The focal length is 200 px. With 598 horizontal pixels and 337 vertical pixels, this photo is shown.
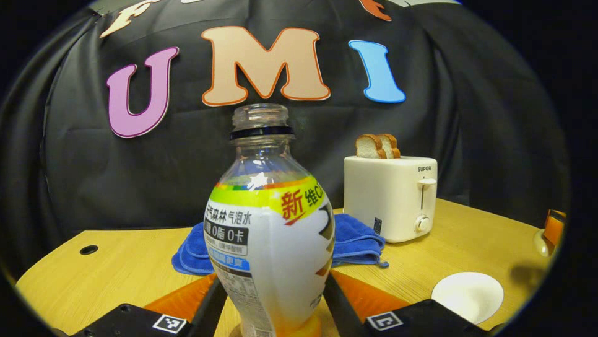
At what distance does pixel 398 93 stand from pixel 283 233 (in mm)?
871

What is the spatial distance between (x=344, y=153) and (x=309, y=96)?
0.247 m

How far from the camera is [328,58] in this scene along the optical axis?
0.636 m

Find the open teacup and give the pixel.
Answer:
[468,295]

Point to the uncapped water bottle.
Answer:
(269,251)

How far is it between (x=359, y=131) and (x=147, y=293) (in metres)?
0.771

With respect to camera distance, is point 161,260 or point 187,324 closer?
point 187,324

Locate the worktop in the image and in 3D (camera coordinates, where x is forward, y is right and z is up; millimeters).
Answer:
[126, 269], at (232, -342, -224)

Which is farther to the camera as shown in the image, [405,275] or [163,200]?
[163,200]

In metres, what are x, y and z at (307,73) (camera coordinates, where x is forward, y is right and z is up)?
(0.620, 0.040, 0.376)

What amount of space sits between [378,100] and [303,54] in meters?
0.338

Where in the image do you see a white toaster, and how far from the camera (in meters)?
(390, 199), 0.345 meters

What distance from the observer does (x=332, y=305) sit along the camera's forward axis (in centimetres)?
10.2

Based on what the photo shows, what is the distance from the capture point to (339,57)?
0.648 meters

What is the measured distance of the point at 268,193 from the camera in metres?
0.080

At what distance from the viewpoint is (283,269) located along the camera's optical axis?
0.076 metres

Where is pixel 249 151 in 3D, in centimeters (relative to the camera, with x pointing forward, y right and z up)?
(9.4, -2.4, 1.0)

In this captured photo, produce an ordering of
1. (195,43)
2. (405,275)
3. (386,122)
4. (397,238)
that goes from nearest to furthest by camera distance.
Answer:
(405,275)
(397,238)
(195,43)
(386,122)

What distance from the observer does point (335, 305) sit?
9.8cm

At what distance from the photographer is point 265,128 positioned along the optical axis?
3.58 inches

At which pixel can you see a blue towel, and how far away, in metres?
(355,242), 0.332 metres

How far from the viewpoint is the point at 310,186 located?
9.3 centimetres
